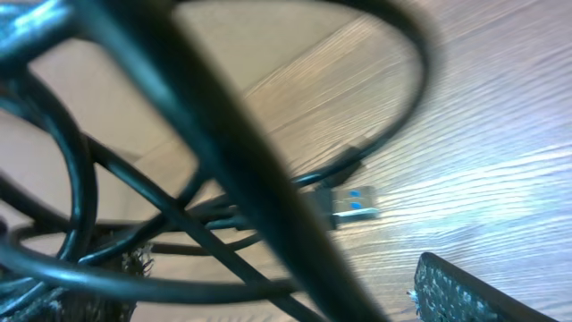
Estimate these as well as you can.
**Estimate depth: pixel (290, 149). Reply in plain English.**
Pixel (290, 149) has a depth from the camera of 24.3 inches.

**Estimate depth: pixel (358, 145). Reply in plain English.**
Pixel (358, 145) has a depth from the camera of 20.4 inches.

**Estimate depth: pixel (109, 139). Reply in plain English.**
Pixel (109, 139) has a depth from the camera of 38.7 inches.

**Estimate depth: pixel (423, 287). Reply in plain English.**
Pixel (423, 287) has a depth from the camera of 3.6 inches.

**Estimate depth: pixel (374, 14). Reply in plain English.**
Pixel (374, 14) has a depth from the camera of 22.8 inches.

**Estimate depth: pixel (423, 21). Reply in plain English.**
Pixel (423, 21) has a depth from the camera of 19.9 inches.

